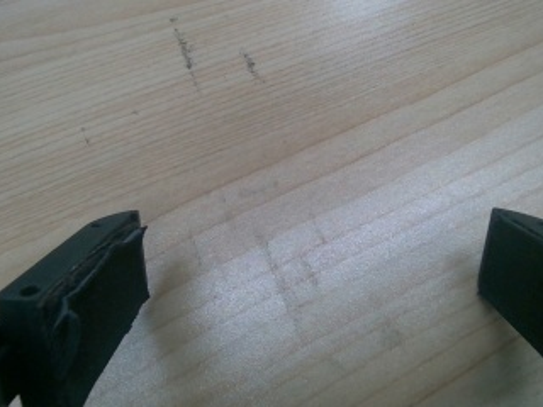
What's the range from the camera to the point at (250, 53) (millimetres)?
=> roughly 138 millimetres
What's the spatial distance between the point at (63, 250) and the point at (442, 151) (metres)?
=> roughly 0.107 metres
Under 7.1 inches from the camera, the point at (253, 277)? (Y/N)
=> Y
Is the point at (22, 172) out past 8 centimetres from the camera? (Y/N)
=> Y
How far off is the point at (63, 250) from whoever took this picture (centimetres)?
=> roughly 6.9 centimetres
